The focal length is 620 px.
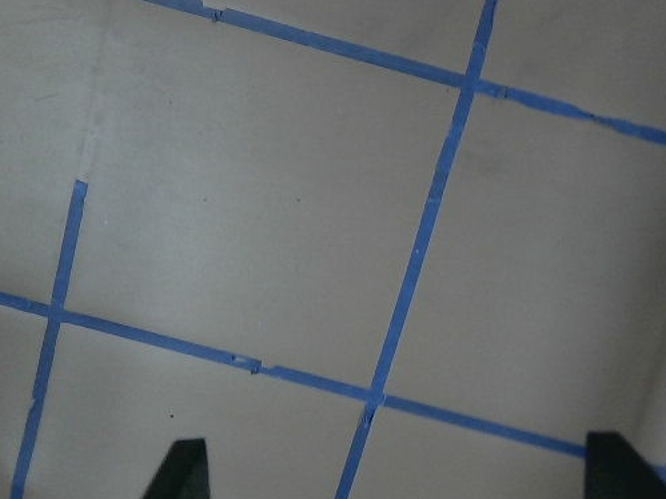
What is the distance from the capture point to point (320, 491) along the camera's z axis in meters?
0.491

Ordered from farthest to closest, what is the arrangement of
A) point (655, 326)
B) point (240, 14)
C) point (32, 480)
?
point (32, 480)
point (655, 326)
point (240, 14)

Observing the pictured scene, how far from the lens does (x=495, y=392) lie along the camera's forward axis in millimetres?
470

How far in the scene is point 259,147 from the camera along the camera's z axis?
437mm

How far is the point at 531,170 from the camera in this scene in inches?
17.11

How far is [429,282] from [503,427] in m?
0.129

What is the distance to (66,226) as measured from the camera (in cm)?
45.2

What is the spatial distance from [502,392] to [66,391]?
13.00 inches

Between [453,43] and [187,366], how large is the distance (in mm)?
303

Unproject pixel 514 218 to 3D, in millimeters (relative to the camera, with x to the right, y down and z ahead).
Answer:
(130, -23, 442)

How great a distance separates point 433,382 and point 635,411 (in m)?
0.156

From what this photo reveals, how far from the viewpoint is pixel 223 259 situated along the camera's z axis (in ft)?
1.491

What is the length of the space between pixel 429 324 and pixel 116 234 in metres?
0.237

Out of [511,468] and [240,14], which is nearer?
[240,14]

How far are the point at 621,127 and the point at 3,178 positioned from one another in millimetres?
439

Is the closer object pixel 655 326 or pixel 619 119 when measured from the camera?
pixel 619 119

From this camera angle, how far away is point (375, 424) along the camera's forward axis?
0.478 m

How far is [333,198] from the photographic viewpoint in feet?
1.453

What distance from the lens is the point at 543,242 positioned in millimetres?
445

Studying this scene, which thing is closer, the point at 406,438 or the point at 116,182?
the point at 116,182

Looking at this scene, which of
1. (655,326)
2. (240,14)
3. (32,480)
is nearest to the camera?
(240,14)

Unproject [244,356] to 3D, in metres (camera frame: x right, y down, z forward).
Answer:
(-0.066, 0.080, 0.470)

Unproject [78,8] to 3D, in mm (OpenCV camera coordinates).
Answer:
(-173, -164, 420)
